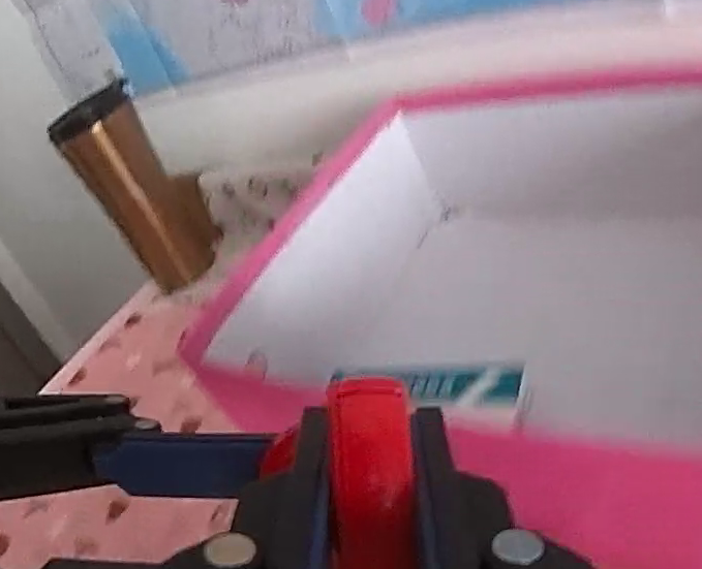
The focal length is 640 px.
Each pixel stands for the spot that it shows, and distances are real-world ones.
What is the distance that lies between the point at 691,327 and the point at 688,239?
7.5cm

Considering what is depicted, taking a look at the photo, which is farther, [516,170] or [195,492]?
[516,170]

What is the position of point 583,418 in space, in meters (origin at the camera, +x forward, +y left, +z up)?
(0.295, -0.115, -0.067)

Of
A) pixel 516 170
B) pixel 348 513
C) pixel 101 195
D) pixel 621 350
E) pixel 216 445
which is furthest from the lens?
pixel 101 195

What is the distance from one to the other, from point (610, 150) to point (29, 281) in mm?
1414

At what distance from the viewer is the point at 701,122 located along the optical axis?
0.31m

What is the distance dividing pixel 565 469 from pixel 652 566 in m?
0.07

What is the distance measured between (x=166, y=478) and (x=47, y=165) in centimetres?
92.6

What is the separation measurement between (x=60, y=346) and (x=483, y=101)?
1.41m

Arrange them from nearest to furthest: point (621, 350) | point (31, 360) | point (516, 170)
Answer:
point (621, 350) < point (516, 170) < point (31, 360)

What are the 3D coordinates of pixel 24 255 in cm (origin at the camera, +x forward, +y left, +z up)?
(130.8, 74.1, 6.2)

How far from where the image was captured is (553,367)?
1.082 feet

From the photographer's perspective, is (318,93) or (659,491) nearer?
(659,491)

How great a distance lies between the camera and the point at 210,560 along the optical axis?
0.256ft

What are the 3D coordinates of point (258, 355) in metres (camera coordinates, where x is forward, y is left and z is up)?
(0.348, 0.051, -0.039)

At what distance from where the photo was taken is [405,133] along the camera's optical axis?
0.44m

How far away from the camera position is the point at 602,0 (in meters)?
0.33

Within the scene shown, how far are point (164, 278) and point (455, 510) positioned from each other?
1.777 ft

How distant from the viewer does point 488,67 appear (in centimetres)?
41.1

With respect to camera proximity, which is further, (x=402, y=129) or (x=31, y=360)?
(x=31, y=360)

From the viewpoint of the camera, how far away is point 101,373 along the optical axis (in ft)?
1.71

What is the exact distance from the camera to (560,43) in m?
0.37

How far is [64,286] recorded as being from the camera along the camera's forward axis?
1283 mm
